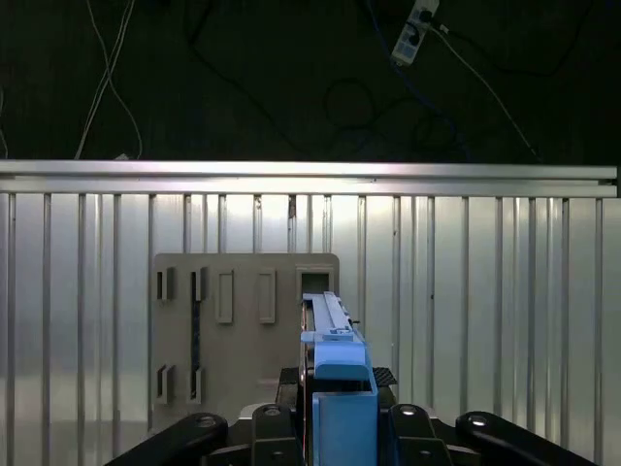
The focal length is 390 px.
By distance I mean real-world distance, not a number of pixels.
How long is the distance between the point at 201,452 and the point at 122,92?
138.8cm

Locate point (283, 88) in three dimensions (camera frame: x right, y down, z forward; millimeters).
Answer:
(-79, -481, 1246)

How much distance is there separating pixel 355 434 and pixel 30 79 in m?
1.564

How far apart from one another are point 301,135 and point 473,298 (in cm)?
92.9

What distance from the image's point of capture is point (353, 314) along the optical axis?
0.437 meters

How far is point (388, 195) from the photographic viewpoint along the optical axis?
1.442 feet

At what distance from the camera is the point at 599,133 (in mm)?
1266

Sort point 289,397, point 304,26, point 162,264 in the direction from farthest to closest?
point 304,26
point 162,264
point 289,397

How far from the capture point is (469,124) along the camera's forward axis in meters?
1.256

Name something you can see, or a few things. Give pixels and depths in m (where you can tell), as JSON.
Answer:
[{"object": "disk", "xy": [329, 315]}, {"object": "grey fixture plate", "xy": [244, 282], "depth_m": 0.425}]

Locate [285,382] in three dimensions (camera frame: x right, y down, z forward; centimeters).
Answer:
(-0.8, 5.4, 14.4)

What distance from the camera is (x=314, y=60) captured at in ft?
4.081

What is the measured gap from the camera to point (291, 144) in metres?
1.250

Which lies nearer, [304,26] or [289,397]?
[289,397]

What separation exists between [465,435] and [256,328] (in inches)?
13.36

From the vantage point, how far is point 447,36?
124.9 cm

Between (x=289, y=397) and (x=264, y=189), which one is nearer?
(x=289, y=397)

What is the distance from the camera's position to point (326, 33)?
4.073ft
